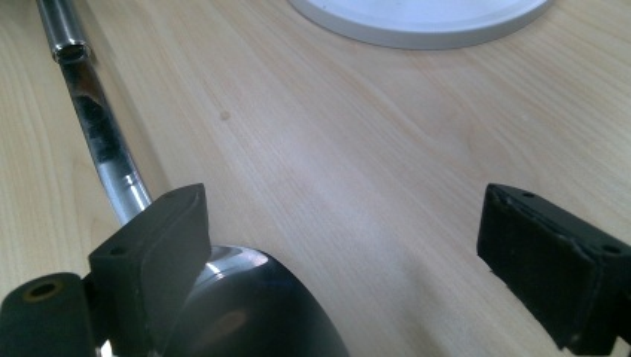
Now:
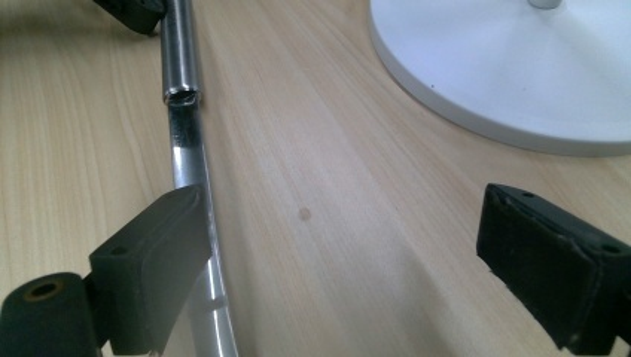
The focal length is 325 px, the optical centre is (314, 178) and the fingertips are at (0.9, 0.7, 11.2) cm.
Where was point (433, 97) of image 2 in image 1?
[327, 17]
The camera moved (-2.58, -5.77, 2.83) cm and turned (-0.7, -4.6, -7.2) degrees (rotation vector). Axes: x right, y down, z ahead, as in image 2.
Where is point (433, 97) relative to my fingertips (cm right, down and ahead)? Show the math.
Match in image 1: (327, 17)
Lens distortion: small
Corrected for the turn = (327, 17) rotated by (0.7, 4.6, 7.2) degrees = (374, 15)
Disparity in y = 15 - 97 = -82 px
Pixels from centre = 15 - 178 = -163 px
Depth = (focal length × move down - pixels from centre × move ahead) / disparity = (325 × (-5.77) - (-163) × 2.83) / (-82) = (-1875.25 - (-461.29)) / (-82) = -1413.96 / (-82) = 17.2 cm
Right of the camera = (x - centre x) × depth / focal length = (433 - 314) × 17.2 / 325 = 6.3 cm
Down from the camera = (y - centre y) × depth / focal length = (97 - 178) × 17.2 / 325 = -4.3 cm
From the fingertips = (right, down, depth) - fingertips = (6.3, -4.3, 17.2) - (0.9, 0.7, 11.2) = (5.4, -5.0, 6.0) cm
Between the fingers? no
